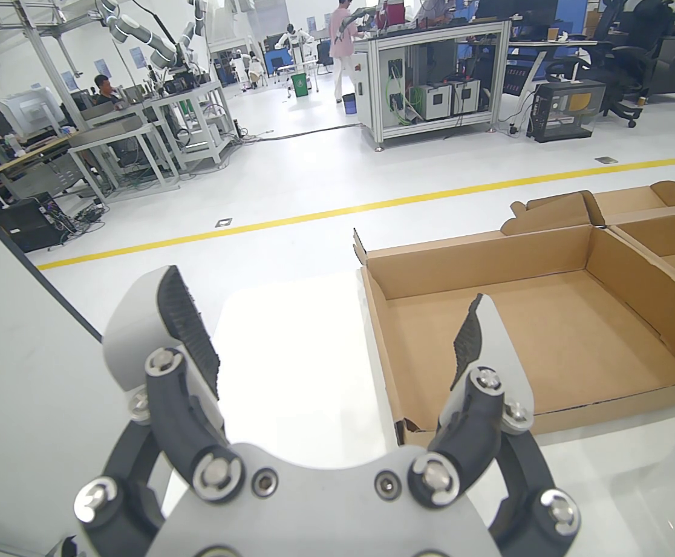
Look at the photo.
Find the depth of the cardboard box seen at <522, 334>.
approx. 34 centimeters
Give me the range from the camera to the worktop seen at <285, 369>.
approx. 36 centimeters
How far away from the viewer does point <320, 187> sit?
approx. 247 centimeters
Quick one: depth of point <257, 389>?
approx. 35 centimeters
Please tell me the depth of point <14, 283> as seen from the camera.
approx. 38 centimeters
Estimate the camera's range to point <284, 13>.
approx. 551 centimeters
Identify the one closer to the camera: point <235, 97> or point <534, 247>.
point <534, 247>
